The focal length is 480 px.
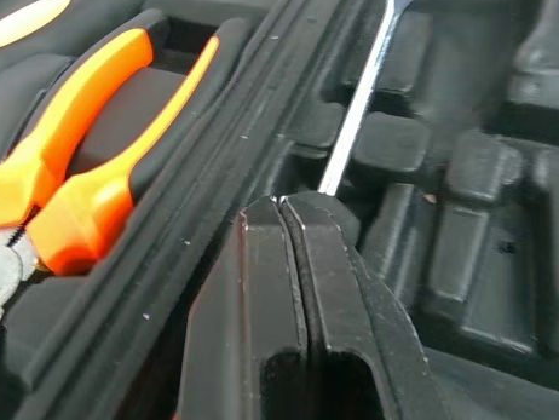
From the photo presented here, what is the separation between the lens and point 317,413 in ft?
0.208

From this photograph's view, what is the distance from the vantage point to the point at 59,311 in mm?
97

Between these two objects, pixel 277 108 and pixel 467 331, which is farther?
pixel 277 108

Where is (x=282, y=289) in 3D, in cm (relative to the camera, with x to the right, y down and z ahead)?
(0.0, 1.1, 6.5)

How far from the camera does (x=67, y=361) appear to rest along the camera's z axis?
89 millimetres

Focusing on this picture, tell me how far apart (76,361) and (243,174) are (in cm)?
5.2

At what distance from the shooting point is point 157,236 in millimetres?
102

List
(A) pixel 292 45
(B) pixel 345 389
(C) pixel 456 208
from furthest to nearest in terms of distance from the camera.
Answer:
1. (A) pixel 292 45
2. (C) pixel 456 208
3. (B) pixel 345 389

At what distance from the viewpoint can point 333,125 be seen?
0.415 ft

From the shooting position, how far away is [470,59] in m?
0.152

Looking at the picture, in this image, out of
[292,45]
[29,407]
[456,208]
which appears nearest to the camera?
[29,407]

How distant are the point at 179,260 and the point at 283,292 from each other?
3.9 cm

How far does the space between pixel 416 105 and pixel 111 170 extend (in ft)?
0.288

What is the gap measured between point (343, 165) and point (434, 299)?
40 millimetres

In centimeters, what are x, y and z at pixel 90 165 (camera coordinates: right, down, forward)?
(-5.1, -1.2, 12.5)

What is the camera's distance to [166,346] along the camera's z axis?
0.093 m

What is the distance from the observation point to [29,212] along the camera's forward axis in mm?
112

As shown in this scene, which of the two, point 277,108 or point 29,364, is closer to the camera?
point 29,364

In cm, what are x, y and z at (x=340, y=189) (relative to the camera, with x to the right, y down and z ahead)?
(1.5, -0.5, 12.3)

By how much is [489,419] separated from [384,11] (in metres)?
0.127

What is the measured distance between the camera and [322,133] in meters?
0.125

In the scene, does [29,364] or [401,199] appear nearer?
[29,364]

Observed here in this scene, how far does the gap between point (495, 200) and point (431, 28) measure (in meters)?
0.074
